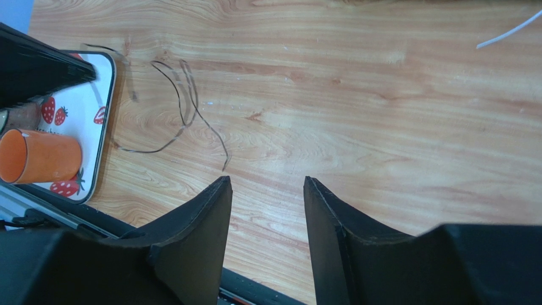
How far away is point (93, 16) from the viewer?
19.96 inches

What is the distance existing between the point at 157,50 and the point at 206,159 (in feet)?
0.67

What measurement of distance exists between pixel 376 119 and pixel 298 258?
0.18 m

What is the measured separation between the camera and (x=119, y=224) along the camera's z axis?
44.5 centimetres

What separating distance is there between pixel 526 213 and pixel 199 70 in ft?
1.33

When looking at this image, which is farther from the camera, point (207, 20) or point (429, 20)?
point (207, 20)

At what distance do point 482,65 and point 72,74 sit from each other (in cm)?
38.7

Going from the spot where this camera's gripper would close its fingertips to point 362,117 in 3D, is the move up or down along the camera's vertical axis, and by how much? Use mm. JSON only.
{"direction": "up", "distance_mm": 55}

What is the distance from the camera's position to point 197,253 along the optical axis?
0.271 feet

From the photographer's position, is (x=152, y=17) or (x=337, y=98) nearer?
(x=337, y=98)

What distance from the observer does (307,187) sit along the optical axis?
0.14 m

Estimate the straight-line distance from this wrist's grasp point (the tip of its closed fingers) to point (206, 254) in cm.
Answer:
6.2

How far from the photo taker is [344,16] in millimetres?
320

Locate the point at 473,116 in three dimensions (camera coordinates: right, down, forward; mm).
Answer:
(200, -34, 263)

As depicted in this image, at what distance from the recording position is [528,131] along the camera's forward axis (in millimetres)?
246

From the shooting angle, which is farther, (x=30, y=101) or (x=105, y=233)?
(x=105, y=233)

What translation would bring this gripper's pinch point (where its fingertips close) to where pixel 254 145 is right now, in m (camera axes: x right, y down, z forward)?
(-0.016, -0.025, 0.205)

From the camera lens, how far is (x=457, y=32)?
0.895 feet

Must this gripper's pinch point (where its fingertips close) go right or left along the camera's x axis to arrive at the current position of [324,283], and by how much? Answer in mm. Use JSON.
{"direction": "right", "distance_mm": 21}

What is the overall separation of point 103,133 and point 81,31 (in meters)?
0.23

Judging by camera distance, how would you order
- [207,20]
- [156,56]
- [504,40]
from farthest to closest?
[156,56]
[207,20]
[504,40]

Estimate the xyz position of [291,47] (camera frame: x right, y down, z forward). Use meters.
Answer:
(0.030, -0.132, 0.344)

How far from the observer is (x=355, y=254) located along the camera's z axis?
60 mm

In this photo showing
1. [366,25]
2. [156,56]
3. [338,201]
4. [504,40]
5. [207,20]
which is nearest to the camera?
[338,201]

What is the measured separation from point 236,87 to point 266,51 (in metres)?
0.06

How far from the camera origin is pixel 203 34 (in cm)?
40.1

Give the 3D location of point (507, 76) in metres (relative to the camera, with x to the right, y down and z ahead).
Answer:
(0.226, -0.071, 0.254)
